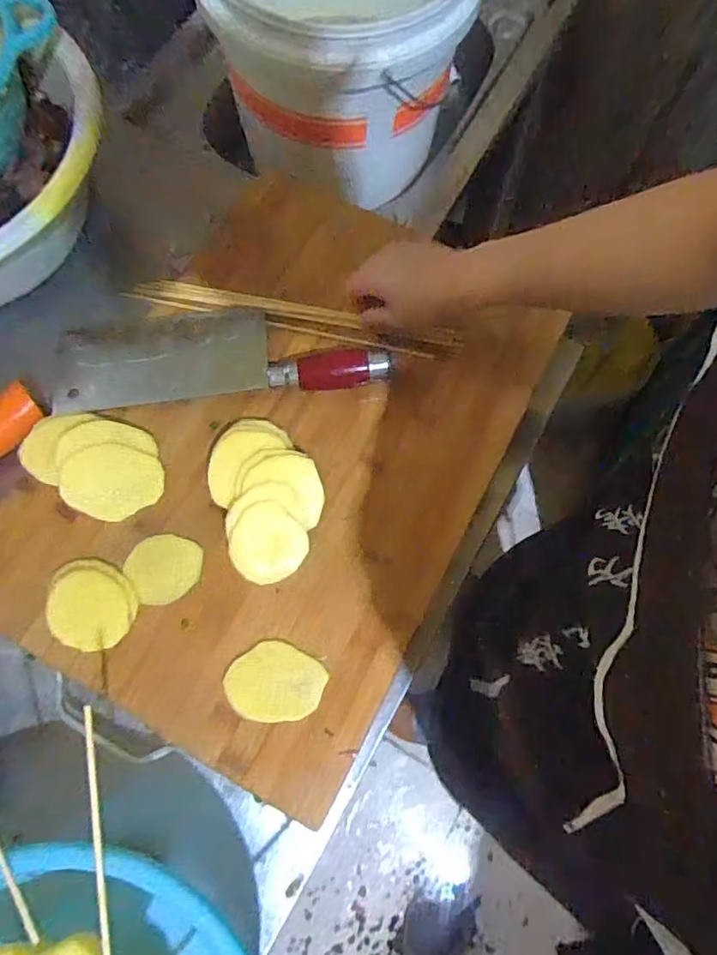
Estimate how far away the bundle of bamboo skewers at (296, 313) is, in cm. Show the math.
Endpoints: (134, 287), (458, 348)
Real size ≈ 31.5 cm
Size in the image = √((458 − 134)² + (348 − 287)²) = 330 px
Focal length ≈ 560 px
Distance from the camera = focal length × real size / size in the image = 560 × 31.5 / 330 = 53.5 cm
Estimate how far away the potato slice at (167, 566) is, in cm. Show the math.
Endpoints: (122, 569), (202, 569)
Real size ≈ 6.5 cm
Size in the image = 202 − 122 = 80 px
Distance from the camera = focal length × real size / size in the image = 560 × 6.5 / 80 = 45.5 cm
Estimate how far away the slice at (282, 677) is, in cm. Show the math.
Endpoints: (222, 681), (328, 681)
Real size ≈ 8.0 cm
Size in the image = 328 − 222 = 106 px
Distance from the camera = focal length × real size / size in the image = 560 × 8.0 / 106 = 42.3 cm
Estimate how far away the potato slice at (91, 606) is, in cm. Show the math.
Endpoints: (45, 606), (138, 606)
Real size ≈ 7.3 cm
Size in the image = 138 − 45 = 93 px
Distance from the camera = focal length × real size / size in the image = 560 × 7.3 / 93 = 44.0 cm
